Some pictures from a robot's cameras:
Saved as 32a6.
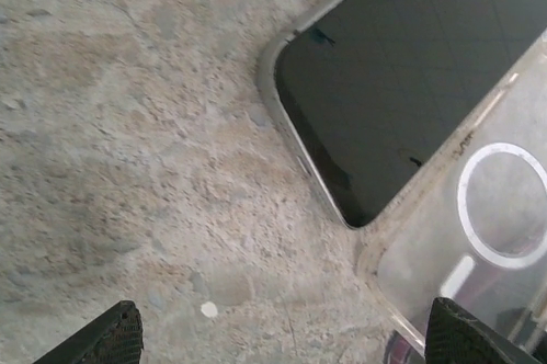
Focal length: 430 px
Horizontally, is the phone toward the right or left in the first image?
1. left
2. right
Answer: 2
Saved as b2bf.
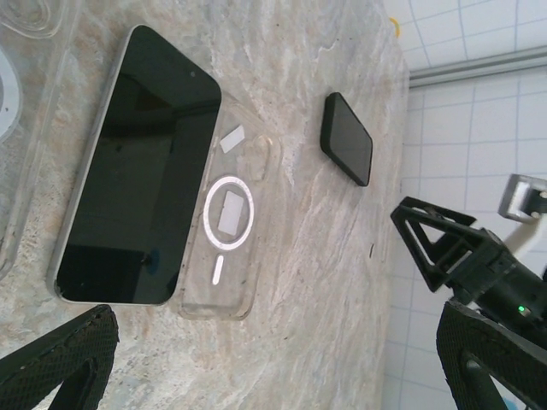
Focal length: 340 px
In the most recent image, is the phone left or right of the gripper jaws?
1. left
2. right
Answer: 1
